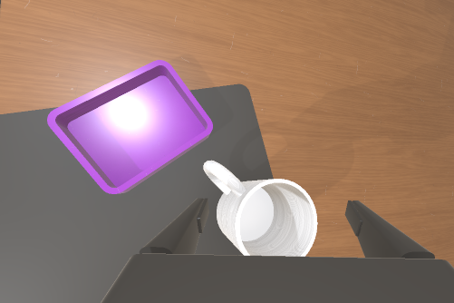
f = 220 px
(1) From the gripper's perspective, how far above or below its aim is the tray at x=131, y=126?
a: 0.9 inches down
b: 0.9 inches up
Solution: b
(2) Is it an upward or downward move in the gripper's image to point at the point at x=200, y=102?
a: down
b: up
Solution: b
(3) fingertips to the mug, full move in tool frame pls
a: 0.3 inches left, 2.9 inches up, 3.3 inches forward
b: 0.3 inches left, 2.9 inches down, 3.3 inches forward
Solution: b
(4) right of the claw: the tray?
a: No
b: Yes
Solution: a
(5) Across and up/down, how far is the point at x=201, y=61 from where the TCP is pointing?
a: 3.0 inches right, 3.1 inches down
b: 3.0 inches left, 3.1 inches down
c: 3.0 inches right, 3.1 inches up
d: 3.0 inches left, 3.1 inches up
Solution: d
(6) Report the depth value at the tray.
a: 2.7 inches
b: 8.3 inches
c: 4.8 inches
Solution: b
